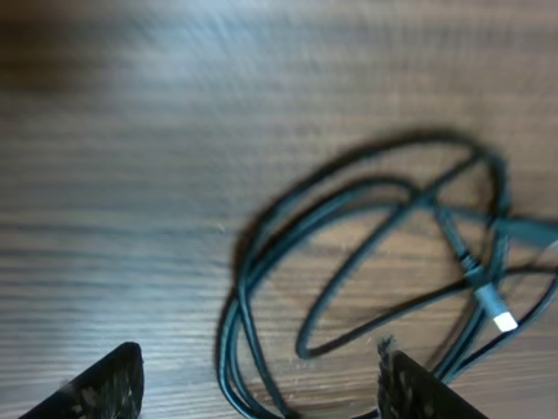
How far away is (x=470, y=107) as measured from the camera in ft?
0.555

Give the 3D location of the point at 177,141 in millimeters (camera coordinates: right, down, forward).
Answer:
(-33, -22, 135)

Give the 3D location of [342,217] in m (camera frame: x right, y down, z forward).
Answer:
(0.026, 0.003, 0.171)

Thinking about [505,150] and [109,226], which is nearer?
[109,226]

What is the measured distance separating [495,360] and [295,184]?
0.190 meters

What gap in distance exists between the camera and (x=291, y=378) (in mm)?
201

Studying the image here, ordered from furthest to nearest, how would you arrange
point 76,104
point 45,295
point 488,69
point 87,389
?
point 488,69, point 45,295, point 76,104, point 87,389

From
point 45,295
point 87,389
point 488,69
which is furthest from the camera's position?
point 488,69

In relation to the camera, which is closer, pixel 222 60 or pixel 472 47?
pixel 222 60

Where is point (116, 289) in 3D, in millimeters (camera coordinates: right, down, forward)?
(-59, 29, 150)

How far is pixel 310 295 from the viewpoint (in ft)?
0.599

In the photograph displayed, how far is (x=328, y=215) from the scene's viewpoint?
0.168 metres

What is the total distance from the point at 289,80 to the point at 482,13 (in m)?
0.076

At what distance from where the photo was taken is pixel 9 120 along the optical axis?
0.382 ft

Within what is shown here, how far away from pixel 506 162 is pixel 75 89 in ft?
0.572

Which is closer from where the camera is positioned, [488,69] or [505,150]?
[488,69]

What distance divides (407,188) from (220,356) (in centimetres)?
10.6

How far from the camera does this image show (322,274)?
0.180 meters

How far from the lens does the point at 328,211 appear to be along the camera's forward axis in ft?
0.545

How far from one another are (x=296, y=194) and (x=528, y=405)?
26.4 centimetres

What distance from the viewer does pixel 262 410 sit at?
7.96 inches

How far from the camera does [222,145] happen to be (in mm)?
141

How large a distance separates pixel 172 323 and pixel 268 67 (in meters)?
0.103
